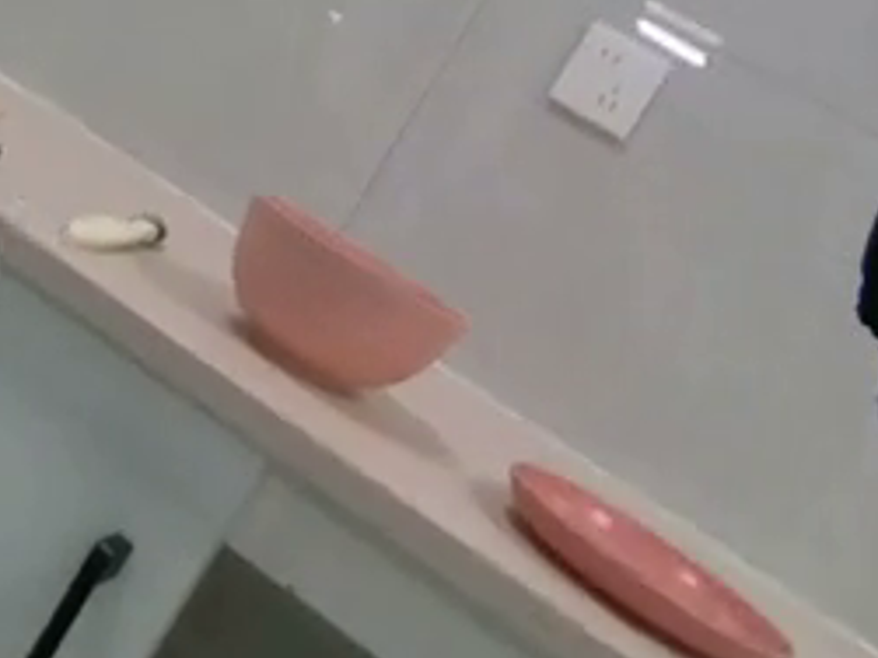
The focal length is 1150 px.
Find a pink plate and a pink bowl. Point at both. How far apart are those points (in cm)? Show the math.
Pink plate: at (634, 568), depth ≈ 53.2 cm
Pink bowl: at (341, 316), depth ≈ 59.4 cm
Offset in the image plane ≈ 17.8 cm
Depth offset = 59.4 - 53.2 = 6.2 cm
Total distance = √(offset in the image plane² + depth offset²) = √(17.8² + 6.2²) = 18.8 cm
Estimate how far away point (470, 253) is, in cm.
109.7
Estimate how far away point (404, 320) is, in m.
0.592
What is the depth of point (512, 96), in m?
1.094
